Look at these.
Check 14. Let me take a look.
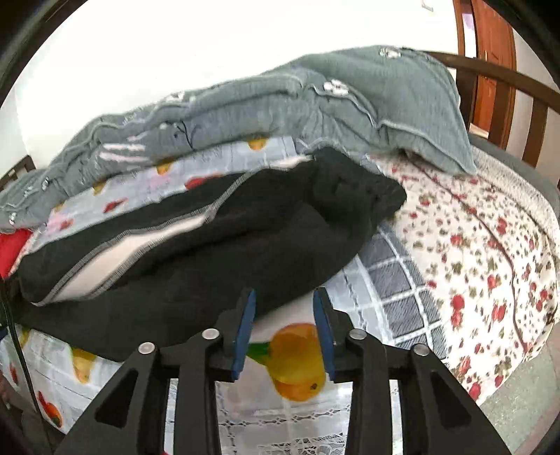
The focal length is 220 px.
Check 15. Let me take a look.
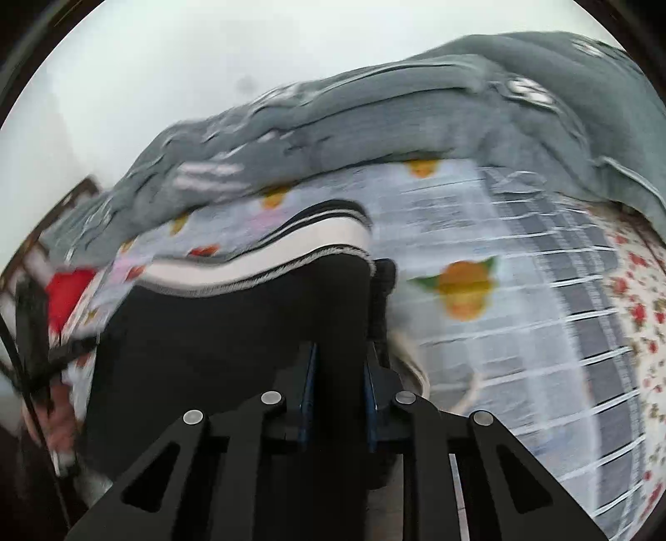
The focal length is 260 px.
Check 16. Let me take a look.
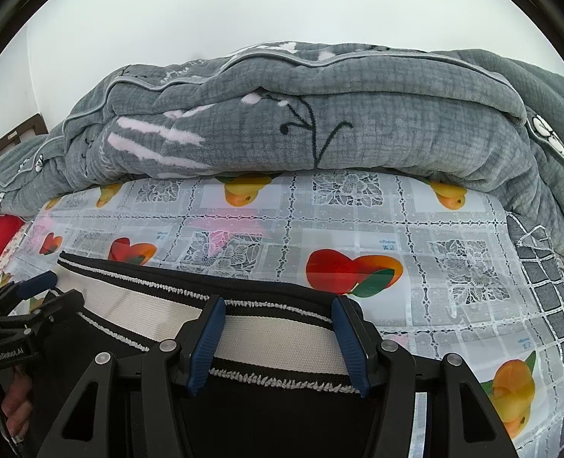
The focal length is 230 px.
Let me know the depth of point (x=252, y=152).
23.0 cm

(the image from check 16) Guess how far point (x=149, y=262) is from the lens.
21.7 cm

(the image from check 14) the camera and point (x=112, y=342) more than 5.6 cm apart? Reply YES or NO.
YES

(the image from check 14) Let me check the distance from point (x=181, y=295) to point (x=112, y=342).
7.9 cm

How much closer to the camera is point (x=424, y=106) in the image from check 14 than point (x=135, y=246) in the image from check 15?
19.6 cm

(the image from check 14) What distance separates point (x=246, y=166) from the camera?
42.7 cm

